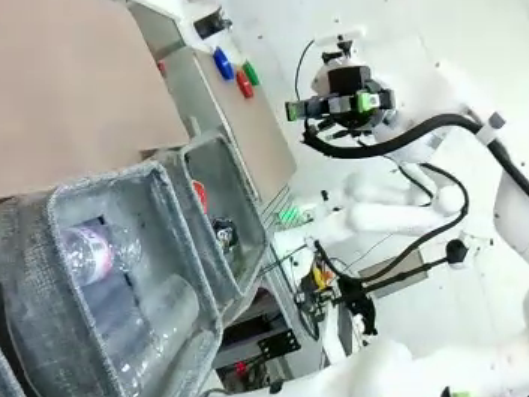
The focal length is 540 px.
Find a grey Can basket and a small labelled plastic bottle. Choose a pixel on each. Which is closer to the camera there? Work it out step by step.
Grey Can basket: at (6, 250), depth ≈ 36.3 cm
Small labelled plastic bottle: at (96, 250), depth ≈ 58.9 cm
Compare the depths: 36.3 < 58.9
Answer: grey Can basket
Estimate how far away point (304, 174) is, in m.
3.00
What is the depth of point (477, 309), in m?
3.18
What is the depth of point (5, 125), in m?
0.52
